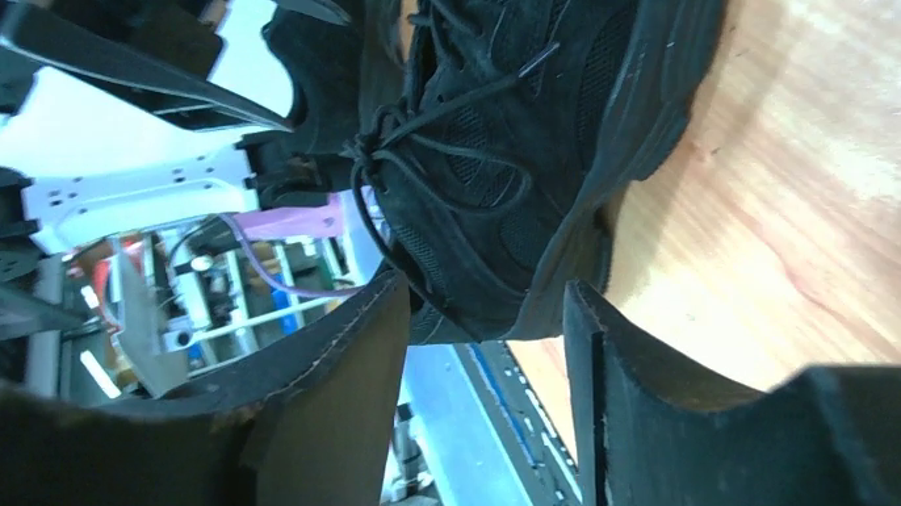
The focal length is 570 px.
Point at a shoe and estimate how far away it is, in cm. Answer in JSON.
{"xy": [568, 16], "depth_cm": 17.4}
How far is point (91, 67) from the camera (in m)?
0.262
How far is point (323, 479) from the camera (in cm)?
8.0
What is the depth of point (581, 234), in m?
0.253
